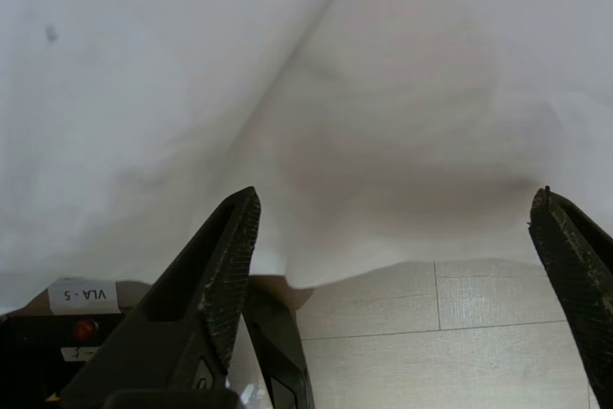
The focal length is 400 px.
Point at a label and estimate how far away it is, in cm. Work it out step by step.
Position in the image: (83, 295)
Edge pixels: (48, 296), (117, 295)
Apparent size = √((117 − 48)² + (296 − 295)²) = 69 px
Actual size ≈ 10.6 cm
Distance = focal length × actual size ÷ apparent size = 400 × 10.6 ÷ 69 = 61.4 cm
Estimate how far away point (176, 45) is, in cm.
12.8
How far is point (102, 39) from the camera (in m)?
0.125
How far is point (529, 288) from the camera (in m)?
0.774
